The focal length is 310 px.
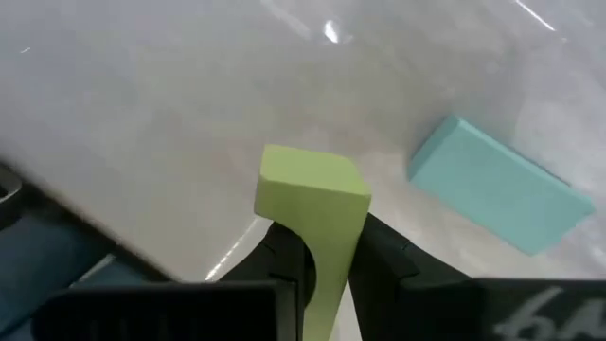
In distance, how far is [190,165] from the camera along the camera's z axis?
16.3 cm

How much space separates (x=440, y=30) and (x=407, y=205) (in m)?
0.075

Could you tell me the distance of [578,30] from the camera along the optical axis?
104mm

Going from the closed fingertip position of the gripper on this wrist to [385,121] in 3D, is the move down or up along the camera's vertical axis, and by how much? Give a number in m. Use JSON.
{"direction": "up", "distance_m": 0.039}

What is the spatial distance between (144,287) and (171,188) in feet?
0.476

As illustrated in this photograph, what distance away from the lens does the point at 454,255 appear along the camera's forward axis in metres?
0.151

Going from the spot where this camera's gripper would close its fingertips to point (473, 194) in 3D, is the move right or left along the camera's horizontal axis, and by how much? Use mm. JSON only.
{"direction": "right", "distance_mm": 57}

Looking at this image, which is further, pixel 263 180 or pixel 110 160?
pixel 110 160

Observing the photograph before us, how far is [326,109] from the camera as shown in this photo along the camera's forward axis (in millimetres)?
134

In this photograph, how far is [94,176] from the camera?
0.595 feet

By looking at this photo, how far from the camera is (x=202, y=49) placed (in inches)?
5.31

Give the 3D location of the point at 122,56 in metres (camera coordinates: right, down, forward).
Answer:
(-0.085, -0.054, 0.145)

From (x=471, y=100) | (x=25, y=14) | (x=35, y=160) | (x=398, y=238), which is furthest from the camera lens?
(x=35, y=160)

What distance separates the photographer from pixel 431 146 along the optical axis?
0.399 feet

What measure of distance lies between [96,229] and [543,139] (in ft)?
0.816

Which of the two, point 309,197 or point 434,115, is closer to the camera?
point 309,197

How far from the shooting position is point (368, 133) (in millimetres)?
134

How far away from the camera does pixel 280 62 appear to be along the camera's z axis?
0.426 ft

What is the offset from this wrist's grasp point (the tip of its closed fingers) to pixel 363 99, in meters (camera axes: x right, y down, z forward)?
(0.015, -0.048, 0.020)

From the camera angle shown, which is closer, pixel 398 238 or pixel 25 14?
pixel 398 238

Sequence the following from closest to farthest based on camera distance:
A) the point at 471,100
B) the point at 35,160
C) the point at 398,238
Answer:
1. the point at 398,238
2. the point at 471,100
3. the point at 35,160

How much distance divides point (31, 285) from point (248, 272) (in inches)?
7.76

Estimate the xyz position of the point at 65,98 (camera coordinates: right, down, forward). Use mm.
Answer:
(-125, -38, 162)

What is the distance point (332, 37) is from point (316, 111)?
0.100 feet

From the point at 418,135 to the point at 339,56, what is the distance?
0.152 feet

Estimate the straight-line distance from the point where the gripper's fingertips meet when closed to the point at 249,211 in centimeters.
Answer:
7.0

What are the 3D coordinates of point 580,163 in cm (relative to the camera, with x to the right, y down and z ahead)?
(11.0, -0.3, 12.1)
